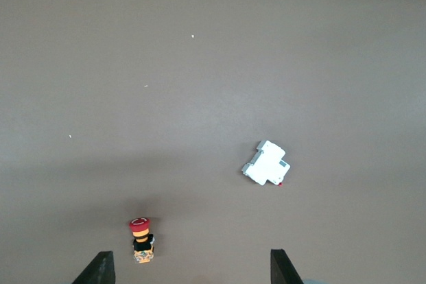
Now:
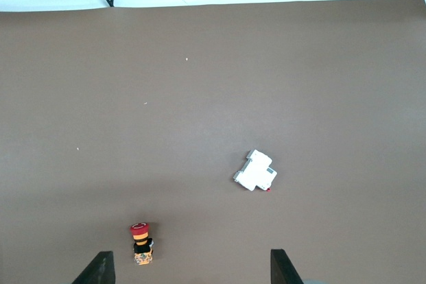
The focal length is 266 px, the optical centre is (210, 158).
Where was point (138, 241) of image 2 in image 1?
[138, 238]
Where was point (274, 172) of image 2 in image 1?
[287, 165]
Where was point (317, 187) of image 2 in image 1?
[332, 181]
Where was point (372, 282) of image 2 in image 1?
[384, 281]
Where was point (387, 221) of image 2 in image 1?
[403, 218]
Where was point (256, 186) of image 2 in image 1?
[267, 181]
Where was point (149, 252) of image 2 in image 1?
[150, 250]
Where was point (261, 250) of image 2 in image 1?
[269, 247]
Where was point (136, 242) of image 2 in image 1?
[135, 239]
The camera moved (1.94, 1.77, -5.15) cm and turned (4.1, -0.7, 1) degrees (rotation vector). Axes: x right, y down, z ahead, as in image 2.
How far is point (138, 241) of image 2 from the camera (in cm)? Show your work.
In image 1: (138, 238)
Lens distortion: small
With the camera's turn undone = (138, 238) rotated by (-4.1, 0.7, -1) degrees = (141, 260)
Parallax in y = 260 - 241 = 19 px
Pixels from centre = 260 - 158 = 102 px
Depth = (focal length * move down - pixels from centre * move ahead) / parallax = (266 * 1.77 - 102 * (-5.15)) / 19 = (470.82 - (-525.3)) / 19 = 996.12 / 19 = 52.4 cm
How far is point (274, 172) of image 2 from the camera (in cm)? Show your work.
In image 1: (287, 165)
Lens distortion: small
With the camera's turn undone = (287, 165) rotated by (-4.1, 0.7, -1) degrees = (291, 183)
Parallax in x = 291 - 274 = 17 px
Pixels from centre = 291 - 210 = 81 px
Depth = (focal length * move right - pixels from centre * move ahead) / parallax = (266 * 1.94 - 81 * (-5.15)) / 17 = (516.04 - (-417.15)) / 17 = 933.19 / 17 = 54.9 cm
